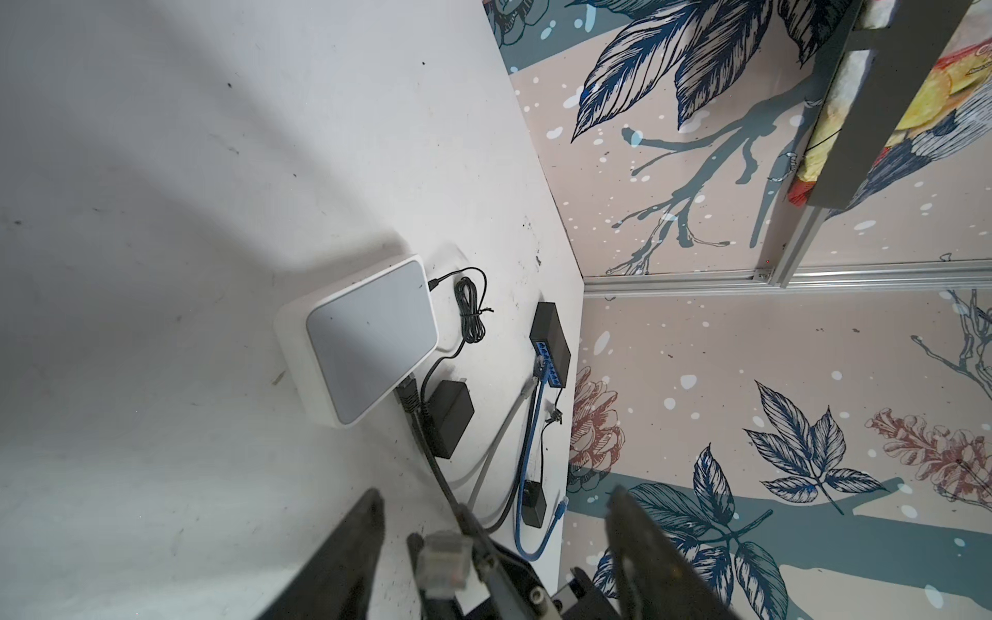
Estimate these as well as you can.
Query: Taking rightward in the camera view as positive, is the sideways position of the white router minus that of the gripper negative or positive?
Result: negative
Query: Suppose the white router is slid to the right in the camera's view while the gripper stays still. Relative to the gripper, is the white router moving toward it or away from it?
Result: toward it
